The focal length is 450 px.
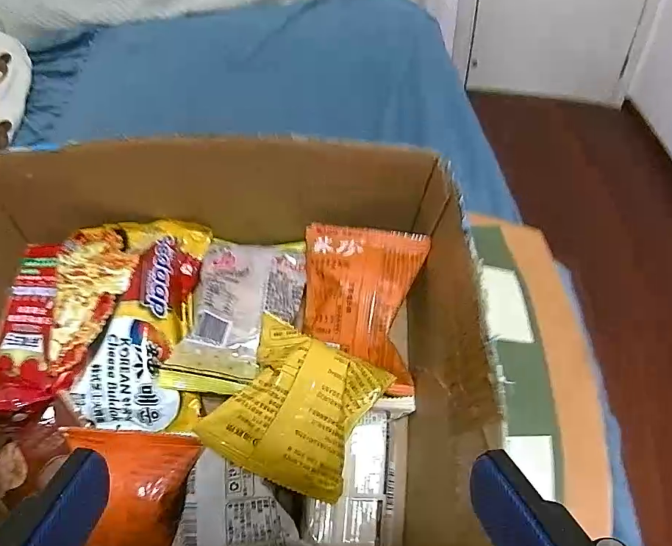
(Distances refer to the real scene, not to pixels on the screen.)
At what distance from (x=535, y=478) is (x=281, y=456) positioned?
0.168 metres

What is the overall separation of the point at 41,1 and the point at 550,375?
5.621 ft

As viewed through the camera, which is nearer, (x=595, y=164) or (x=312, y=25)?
(x=312, y=25)

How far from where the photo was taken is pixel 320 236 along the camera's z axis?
284 millimetres

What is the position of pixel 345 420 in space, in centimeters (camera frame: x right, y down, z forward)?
(0.6, 7.3, 21.6)

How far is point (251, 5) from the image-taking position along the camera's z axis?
1228 mm

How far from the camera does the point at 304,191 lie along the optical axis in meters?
0.277

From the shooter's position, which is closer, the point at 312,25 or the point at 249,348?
the point at 249,348

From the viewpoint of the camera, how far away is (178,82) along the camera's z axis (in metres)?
1.007

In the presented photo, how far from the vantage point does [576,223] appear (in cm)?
133.0

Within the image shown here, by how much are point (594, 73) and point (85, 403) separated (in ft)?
6.894

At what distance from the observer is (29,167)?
24.3 centimetres

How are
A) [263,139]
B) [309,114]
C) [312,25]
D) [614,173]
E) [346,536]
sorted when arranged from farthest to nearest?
[614,173] → [312,25] → [309,114] → [263,139] → [346,536]

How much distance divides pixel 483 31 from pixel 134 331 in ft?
5.608

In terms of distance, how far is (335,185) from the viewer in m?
0.272

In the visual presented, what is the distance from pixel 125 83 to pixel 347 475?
45.36 inches

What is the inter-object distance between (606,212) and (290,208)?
57.42 inches

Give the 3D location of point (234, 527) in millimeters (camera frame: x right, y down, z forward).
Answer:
(-47, 123, 191)

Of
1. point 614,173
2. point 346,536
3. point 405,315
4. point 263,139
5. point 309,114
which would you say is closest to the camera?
point 346,536

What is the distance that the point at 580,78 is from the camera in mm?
1626

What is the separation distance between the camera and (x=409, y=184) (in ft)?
0.889

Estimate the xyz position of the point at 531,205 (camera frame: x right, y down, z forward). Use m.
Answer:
(0.633, -0.229, 1.364)

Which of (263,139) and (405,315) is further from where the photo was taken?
(405,315)
